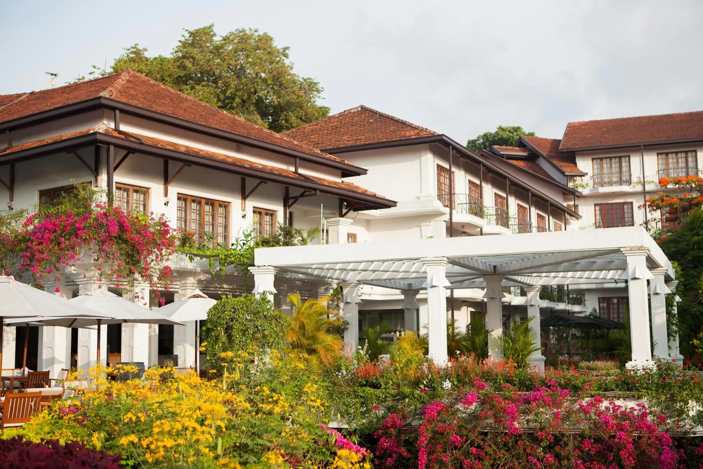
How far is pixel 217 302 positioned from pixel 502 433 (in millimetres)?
8615

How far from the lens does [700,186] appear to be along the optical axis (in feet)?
107

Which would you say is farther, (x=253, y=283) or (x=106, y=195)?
(x=253, y=283)

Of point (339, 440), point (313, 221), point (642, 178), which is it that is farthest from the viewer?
point (642, 178)

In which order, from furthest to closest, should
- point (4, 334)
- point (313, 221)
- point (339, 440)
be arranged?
point (313, 221) > point (4, 334) > point (339, 440)

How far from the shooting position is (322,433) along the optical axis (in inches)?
448

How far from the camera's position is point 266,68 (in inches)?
1638

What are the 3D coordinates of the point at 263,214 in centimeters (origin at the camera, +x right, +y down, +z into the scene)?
(-290, -65, 2579)

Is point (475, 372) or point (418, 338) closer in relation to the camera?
point (475, 372)

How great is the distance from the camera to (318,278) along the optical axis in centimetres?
2263

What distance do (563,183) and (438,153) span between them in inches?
724

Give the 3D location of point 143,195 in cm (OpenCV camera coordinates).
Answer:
(-582, -110, 2196)

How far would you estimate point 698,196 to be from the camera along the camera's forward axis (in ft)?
102

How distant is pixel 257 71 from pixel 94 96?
1982cm

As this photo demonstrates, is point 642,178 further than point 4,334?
Yes

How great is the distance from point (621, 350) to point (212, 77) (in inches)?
1045

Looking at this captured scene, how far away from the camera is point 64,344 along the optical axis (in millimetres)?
20964

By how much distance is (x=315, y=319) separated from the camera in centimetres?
2058

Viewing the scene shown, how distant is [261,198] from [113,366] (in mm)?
8036

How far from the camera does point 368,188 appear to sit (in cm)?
3253

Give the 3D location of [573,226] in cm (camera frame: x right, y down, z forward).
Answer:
(1422, -49, 5020)

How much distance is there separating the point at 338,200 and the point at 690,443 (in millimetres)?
17372

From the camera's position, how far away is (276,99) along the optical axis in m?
41.8
